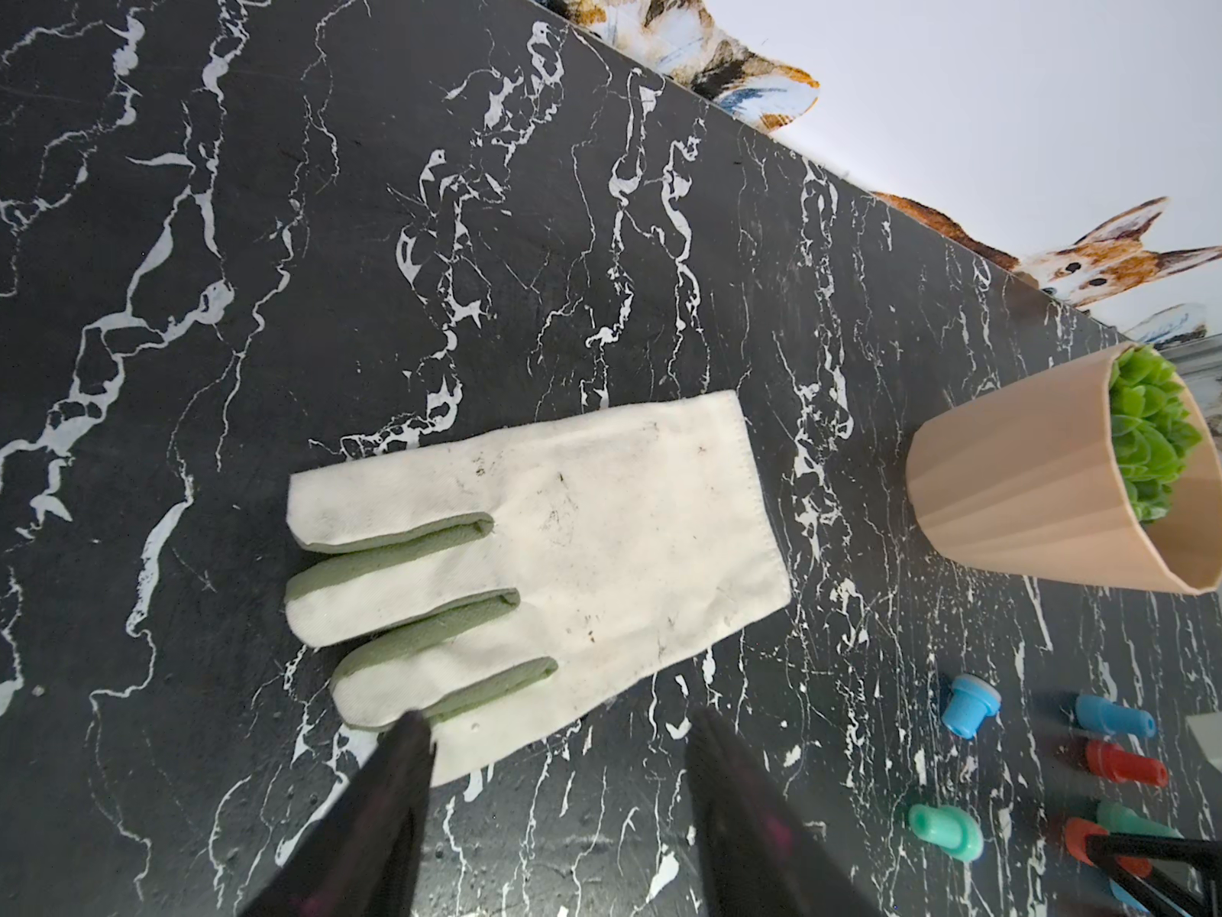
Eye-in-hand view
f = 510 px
[request] To bring the blue cap at (975,698) to the glove, is the motion to the right or to the left in the image?
[reply] Left.
[request] In the photo, compared with the blue cap at (975,698), is the glove down or up?
[reply] Up.
